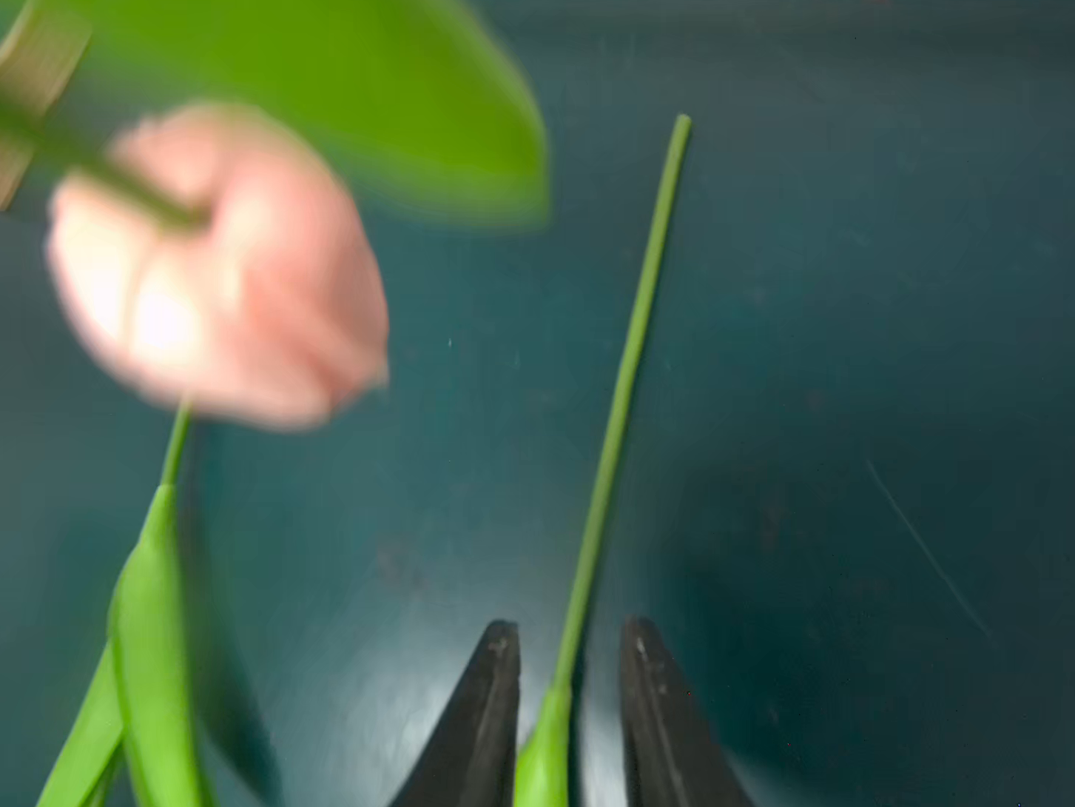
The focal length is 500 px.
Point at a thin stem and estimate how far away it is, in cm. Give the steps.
Location: (613, 440)
Edges: (560, 689), (682, 115)
Apparent size = √((682 − 560)² + (689 − 115)²) = 587 px
True size ≈ 17.0 cm
Depth = focal length × true size ÷ apparent size = 500 × 17.0 ÷ 587 = 14.5 cm
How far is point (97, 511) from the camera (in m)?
0.197
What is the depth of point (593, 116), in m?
0.182
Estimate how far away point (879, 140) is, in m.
0.152
